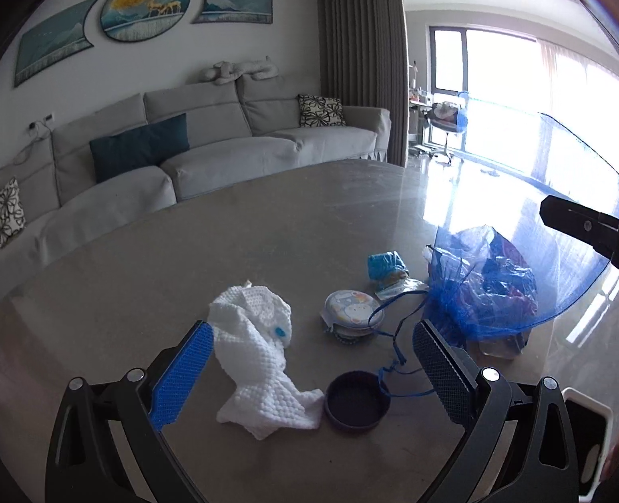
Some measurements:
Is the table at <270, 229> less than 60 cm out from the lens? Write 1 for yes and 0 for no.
1
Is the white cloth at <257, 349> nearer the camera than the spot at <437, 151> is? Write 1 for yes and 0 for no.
1
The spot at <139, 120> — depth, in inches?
46.9 in.
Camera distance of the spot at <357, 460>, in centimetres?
11.8 cm.
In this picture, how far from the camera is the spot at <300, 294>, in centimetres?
26.0 cm.
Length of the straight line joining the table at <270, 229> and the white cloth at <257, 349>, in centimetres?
24.9 cm.
